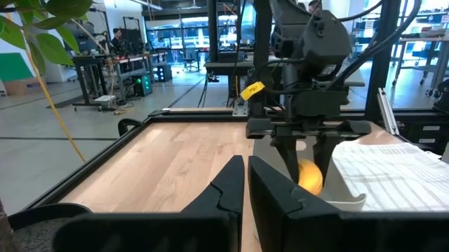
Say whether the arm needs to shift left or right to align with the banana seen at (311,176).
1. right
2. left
1
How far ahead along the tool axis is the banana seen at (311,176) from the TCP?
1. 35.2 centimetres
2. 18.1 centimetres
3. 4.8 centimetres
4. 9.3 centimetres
2
